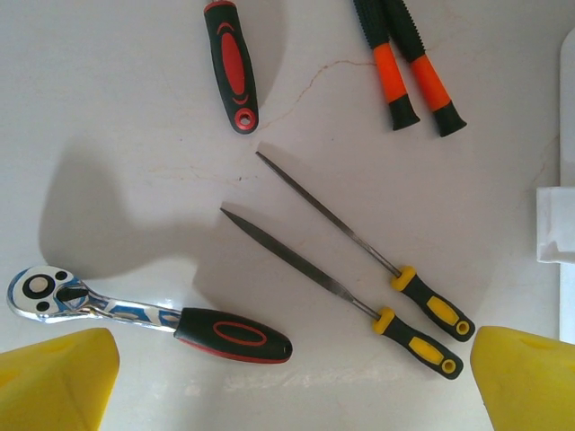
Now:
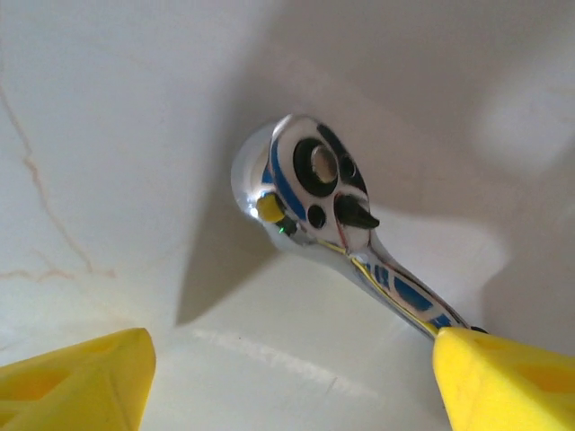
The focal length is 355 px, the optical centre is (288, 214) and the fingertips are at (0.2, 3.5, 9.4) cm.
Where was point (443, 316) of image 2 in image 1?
[162, 311]
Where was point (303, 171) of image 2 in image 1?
[28, 292]
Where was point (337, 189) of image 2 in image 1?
[56, 288]
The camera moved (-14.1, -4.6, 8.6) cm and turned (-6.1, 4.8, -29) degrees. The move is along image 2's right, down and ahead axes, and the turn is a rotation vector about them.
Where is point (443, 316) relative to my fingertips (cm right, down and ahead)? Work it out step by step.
Match in image 1: (162, 311)
Lens distortion: small
Corrected for the turn = (162, 311) rotated by (6.1, -4.8, 29) degrees = (107, 194)
Parallax in x = 107 - 443 = -336 px
Pixels from centre = 107 - 288 = -181 px
Depth = (focal length * move right - pixels from centre * move ahead) / parallax = (355 * (-14.1) - (-181) * 8.6) / (-336) = (-5005.5 - (-1556.6)) / (-336) = -3448.9 / (-336) = 10.3 cm
Right of the camera = (x - centre x) * depth / focal length = (443 - 288) * 10.3 / 355 = 4.5 cm
Down from the camera = (y - centre y) * depth / focal length = (316 - 214) * 10.3 / 355 = 3.0 cm
From the fingertips = (right, down, depth) - fingertips = (4.5, 3.0, 10.3) - (0.2, 3.5, 9.4) = (4.3, -0.5, 0.9) cm
Is that point where the fingertips would close? maybe
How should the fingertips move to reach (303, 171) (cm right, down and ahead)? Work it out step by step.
Match in image 1: (28, 292)
Lens distortion: small
Corrected for the turn = (28, 292) rotated by (6.1, -4.8, 29) degrees = (-17, 106)
Parallax in x = -17 - 303 = -320 px
Pixels from centre = -17 - 288 = -305 px
Depth = (focal length * move right - pixels from centre * move ahead) / parallax = (355 * (-14.1) - (-305) * 8.6) / (-320) = (-5005.5 - (-2623)) / (-320) = -2382.5 / (-320) = 7.4 cm
Right of the camera = (x - centre x) * depth / focal length = (303 - 288) * 7.4 / 355 = 0.3 cm
Down from the camera = (y - centre y) * depth / focal length = (171 - 214) * 7.4 / 355 = -0.9 cm
From the fingertips = (right, down, depth) - fingertips = (0.3, -0.9, 7.4) - (0.2, 3.5, 9.4) = (0.1, -4.4, -2.0) cm
Is that point where the fingertips would close? no
